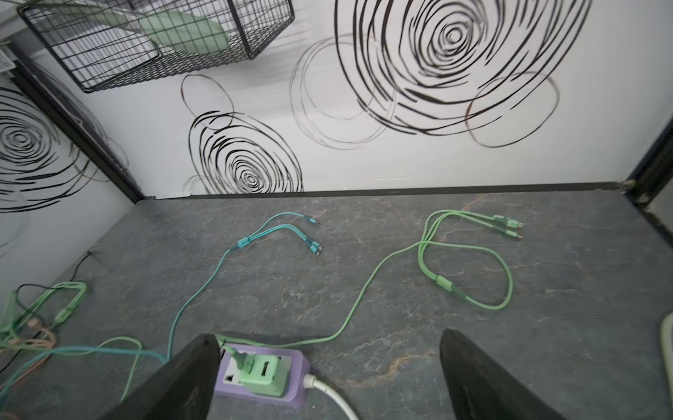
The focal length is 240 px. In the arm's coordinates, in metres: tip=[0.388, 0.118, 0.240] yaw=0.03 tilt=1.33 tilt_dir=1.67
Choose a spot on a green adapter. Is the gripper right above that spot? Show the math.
Green adapter: at (263, 377)
Spot straight below the gripper: below the image
Offset right in the image ~ -0.108 m
Offset up in the image ~ 0.037 m
Image right, in the arm's axes = (cos(yaw), sin(yaw)) = (cos(0.03), sin(0.03)) = (1.000, 0.030)
Image up, in the arm's axes = (-sin(yaw), cos(yaw)) = (-0.030, 1.000)
Move = offset right * image right + offset up * image up = -0.108 * (1.000, 0.030) + 0.037 * (-0.030, 1.000) = (-0.109, 0.034) m
Target = tip + move = (0.388, 0.118) + (-0.109, 0.034) = (0.279, 0.152) m
Length of the move = sqrt((-0.109)**2 + 0.034**2) = 0.114 m
Lined up (within 0.02 m)? 0.114 >= 0.02, so no
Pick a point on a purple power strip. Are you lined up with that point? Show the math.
Purple power strip: at (228, 387)
Spot straight below the gripper: below the image
Offset right in the image ~ -0.175 m
Offset up in the image ~ 0.044 m
Image right, in the arm's axes = (cos(yaw), sin(yaw)) = (cos(0.03), sin(0.03)) = (1.000, 0.030)
Image up, in the arm's axes = (-sin(yaw), cos(yaw)) = (-0.030, 1.000)
Move = offset right * image right + offset up * image up = -0.175 * (1.000, 0.030) + 0.044 * (-0.030, 1.000) = (-0.176, 0.039) m
Target = tip + move = (0.388, 0.118) + (-0.176, 0.039) = (0.212, 0.157) m
Length of the move = sqrt((-0.176)**2 + 0.039**2) = 0.180 m
Lined up (within 0.02 m)? 0.180 >= 0.02, so no
